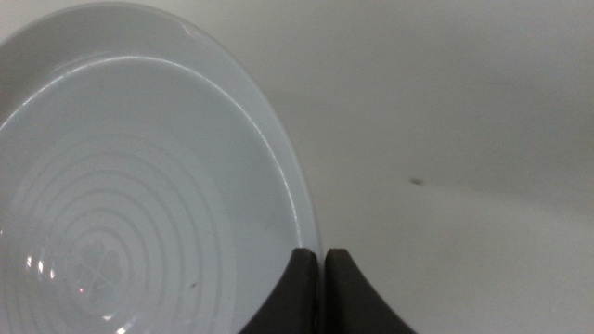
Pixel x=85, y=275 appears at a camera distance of 5.9 inches.
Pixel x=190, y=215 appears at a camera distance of 5.7 inches.
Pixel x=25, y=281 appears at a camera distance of 6.1 inches.
